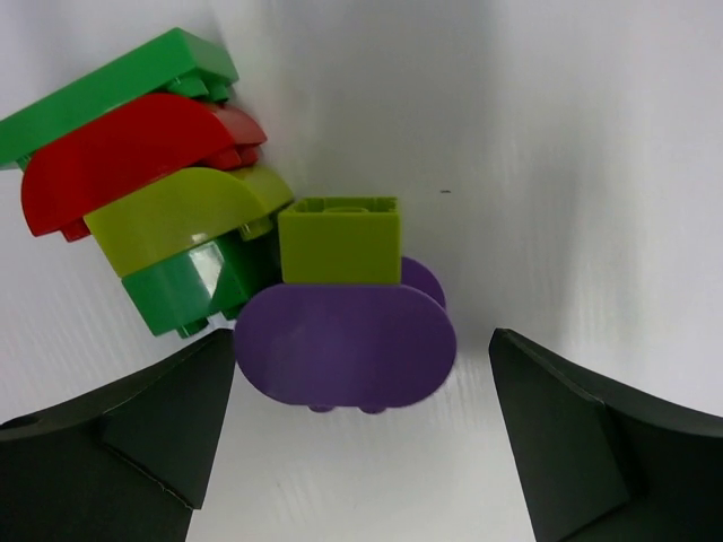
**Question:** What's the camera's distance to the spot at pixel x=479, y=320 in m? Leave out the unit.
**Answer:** 0.151

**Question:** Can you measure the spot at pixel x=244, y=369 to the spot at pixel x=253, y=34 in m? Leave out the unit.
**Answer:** 0.098

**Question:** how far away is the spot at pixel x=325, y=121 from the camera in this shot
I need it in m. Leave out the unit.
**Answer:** 0.135

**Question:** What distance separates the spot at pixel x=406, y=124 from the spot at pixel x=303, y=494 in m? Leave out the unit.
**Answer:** 0.146

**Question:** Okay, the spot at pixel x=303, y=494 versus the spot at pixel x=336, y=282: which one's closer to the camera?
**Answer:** spot at pixel x=336, y=282

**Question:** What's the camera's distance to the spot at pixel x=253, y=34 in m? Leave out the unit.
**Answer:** 0.129

